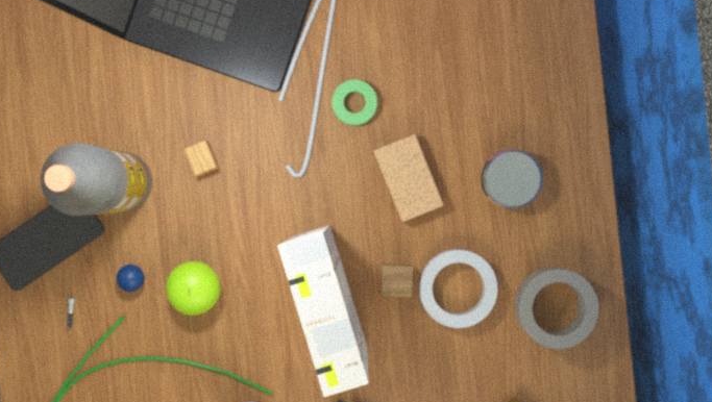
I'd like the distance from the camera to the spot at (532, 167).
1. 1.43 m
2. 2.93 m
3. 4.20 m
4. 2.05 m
1. 1.43 m
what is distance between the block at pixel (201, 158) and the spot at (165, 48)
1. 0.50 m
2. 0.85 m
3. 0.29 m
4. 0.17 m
4. 0.17 m
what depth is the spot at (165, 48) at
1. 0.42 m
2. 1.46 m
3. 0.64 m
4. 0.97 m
2. 1.46 m
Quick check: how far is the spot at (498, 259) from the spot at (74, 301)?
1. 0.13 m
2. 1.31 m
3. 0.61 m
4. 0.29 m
3. 0.61 m
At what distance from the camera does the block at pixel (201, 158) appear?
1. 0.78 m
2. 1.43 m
2. 1.43 m
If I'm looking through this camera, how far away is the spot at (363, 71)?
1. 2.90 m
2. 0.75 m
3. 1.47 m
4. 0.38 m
3. 1.47 m
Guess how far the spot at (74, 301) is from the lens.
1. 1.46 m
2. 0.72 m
1. 1.46 m
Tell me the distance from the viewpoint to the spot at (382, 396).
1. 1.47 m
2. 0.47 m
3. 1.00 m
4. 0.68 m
1. 1.47 m
